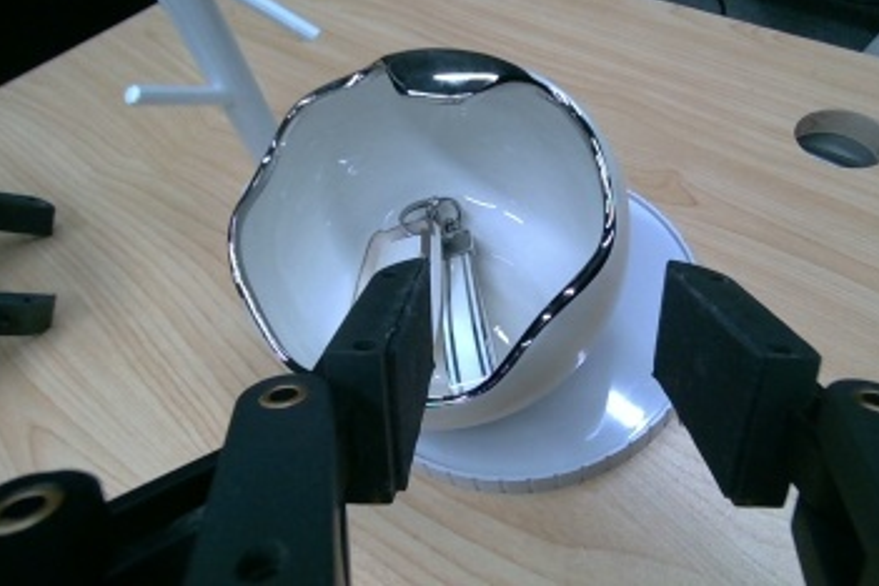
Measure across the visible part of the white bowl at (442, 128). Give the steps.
True size ≈ 13.5 cm
Edges: (266, 157), (611, 307)
Apparent size = √((611 - 266)² + (307 - 157)²) = 376 px
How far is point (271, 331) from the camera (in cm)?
17.9
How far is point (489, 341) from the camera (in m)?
0.208
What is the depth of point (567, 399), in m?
0.215
